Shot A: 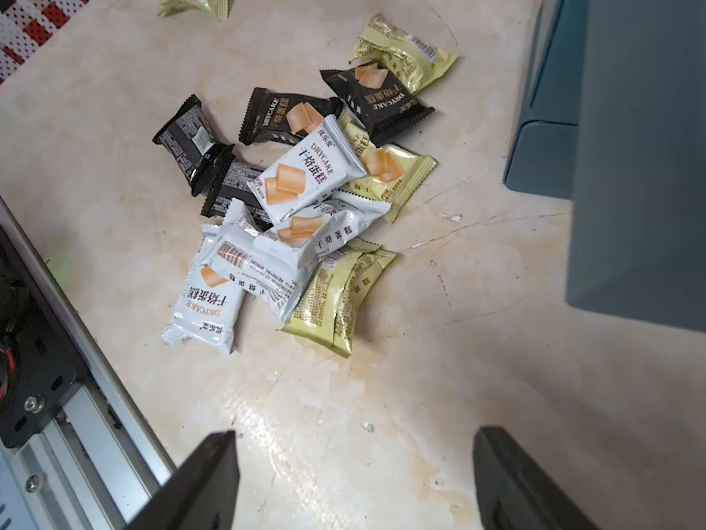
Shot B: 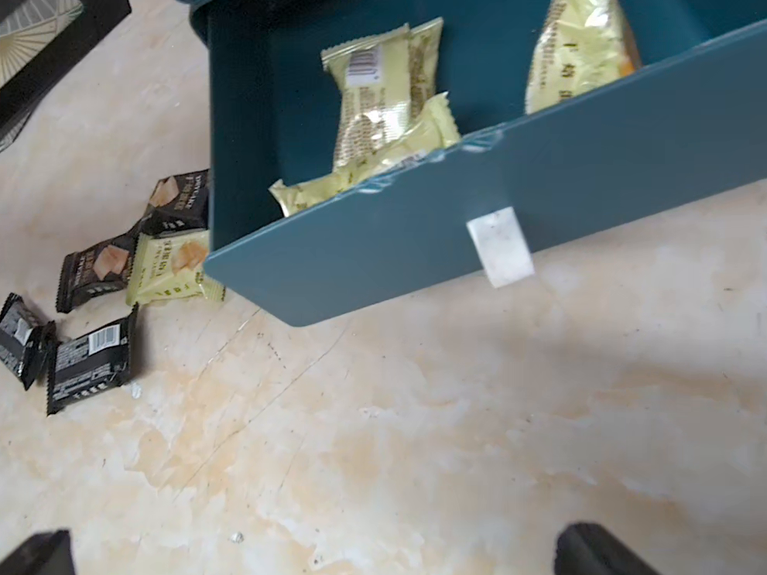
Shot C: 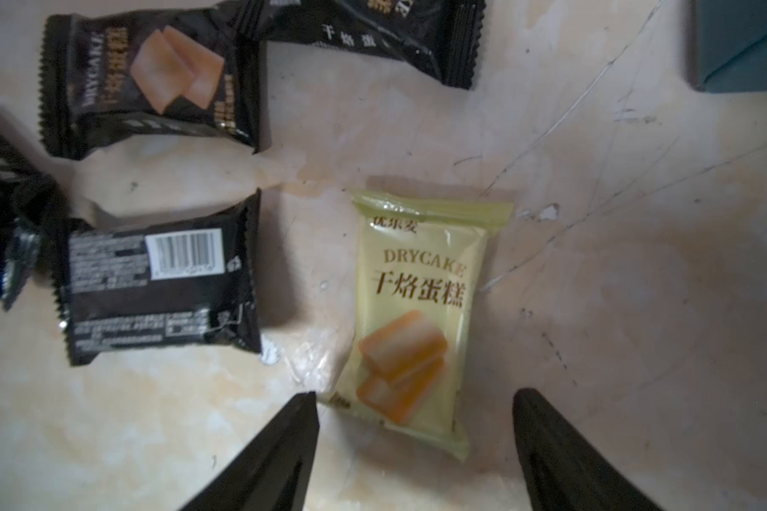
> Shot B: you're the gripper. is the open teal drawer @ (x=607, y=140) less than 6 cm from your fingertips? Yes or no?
No
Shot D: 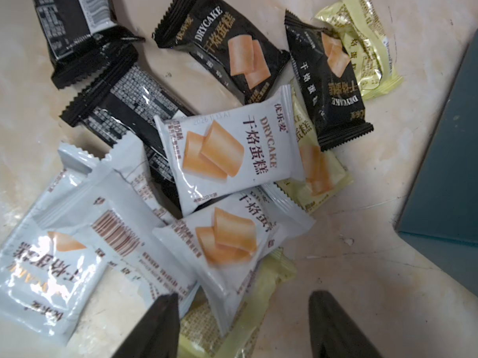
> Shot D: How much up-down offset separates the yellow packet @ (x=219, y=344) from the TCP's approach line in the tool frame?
The yellow packet @ (x=219, y=344) is 5.4 cm down.
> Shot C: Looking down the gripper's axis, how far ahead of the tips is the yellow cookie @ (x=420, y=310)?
1.2 cm or so.
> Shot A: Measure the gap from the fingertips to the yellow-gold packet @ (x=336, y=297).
Estimated at 14.1 cm.
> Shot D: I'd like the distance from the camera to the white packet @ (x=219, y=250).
It's about 12.9 cm away.
